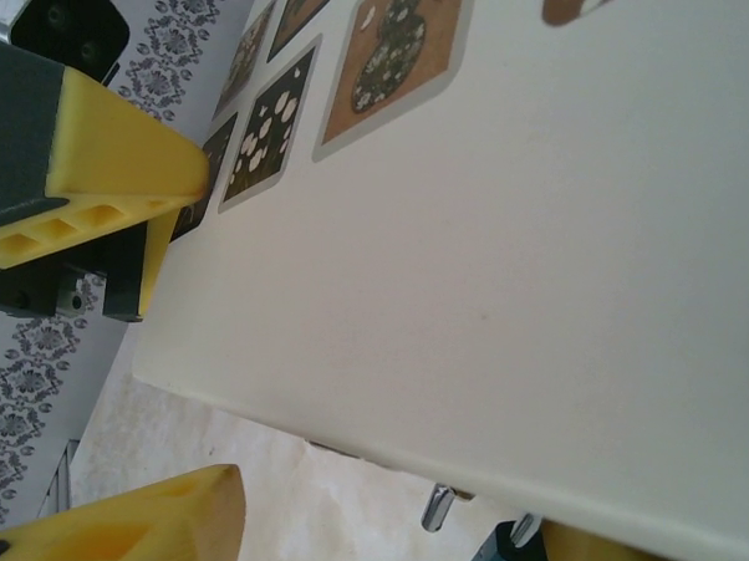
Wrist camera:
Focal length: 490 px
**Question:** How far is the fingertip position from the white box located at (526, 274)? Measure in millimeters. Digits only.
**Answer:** 64

